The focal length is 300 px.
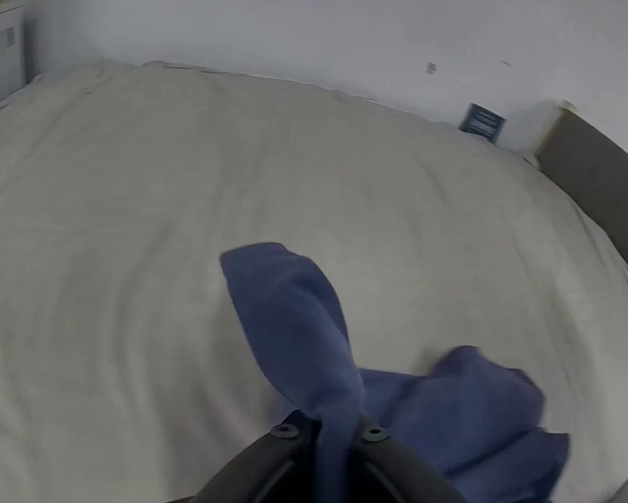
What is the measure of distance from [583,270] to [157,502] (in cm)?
82.2

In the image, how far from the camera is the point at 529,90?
0.923m

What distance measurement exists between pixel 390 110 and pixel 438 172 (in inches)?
17.54

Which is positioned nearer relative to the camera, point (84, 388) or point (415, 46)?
point (84, 388)

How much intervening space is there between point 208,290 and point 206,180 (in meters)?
0.180

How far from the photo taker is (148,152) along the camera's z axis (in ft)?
1.360

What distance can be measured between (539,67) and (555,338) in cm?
114.3

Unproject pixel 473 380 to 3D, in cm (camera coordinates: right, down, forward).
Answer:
(15.8, 12.6, 25.2)

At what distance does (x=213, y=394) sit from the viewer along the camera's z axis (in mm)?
214

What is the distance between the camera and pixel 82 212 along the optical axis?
306mm

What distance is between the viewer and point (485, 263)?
1.390 ft

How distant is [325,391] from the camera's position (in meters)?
0.108

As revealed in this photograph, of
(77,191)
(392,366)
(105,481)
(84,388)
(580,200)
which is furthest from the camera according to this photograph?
(580,200)

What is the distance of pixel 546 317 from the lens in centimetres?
37.7

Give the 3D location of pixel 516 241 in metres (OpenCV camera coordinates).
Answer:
(0.388, -0.027, 0.496)

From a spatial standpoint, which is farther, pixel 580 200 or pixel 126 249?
pixel 580 200

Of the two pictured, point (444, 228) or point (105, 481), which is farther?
point (444, 228)

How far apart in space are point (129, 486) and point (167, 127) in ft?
1.737

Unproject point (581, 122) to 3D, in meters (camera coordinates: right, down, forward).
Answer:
(1.004, -0.532, 0.789)

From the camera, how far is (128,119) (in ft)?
1.582

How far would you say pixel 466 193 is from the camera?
569 millimetres

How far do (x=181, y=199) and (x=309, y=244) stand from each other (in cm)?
17.0

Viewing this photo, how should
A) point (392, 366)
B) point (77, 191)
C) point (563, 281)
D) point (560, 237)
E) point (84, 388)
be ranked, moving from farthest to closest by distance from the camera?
point (560, 237) → point (563, 281) → point (77, 191) → point (392, 366) → point (84, 388)
